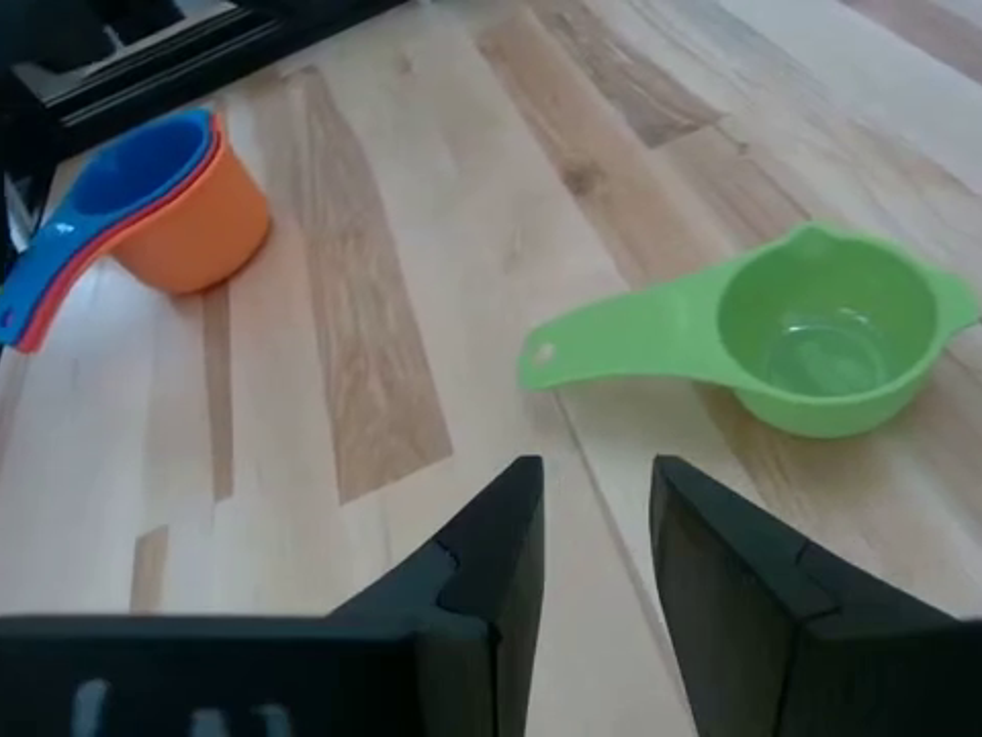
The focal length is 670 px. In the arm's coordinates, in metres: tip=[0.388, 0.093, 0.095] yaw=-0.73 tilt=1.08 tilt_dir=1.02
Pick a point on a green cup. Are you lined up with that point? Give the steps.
Green cup: at (829, 338)
Where the gripper would land if lowered vertically: (693, 662)
Error right in the image ≈ 0.061 m
Error up in the image ≈ 0.096 m
Image right, in the arm's axes = (cos(yaw), sin(yaw)) = (cos(-0.73), sin(-0.73)) = (0.745, -0.667)
Image up, in the arm's axes = (-sin(yaw), cos(yaw)) = (0.667, 0.745)
Move = error right · image right + error up · image up = 0.061 · (0.745, -0.667) + 0.096 · (0.667, 0.745) = (0.109, 0.031) m
Target = tip + move = (0.388, 0.093) + (0.109, 0.031) = (0.497, 0.124) m
Length of the move = √(0.109² + 0.031²) = 0.113 m
Lined up (within 0.02 m)? 0.113 ≥ 0.02, so no
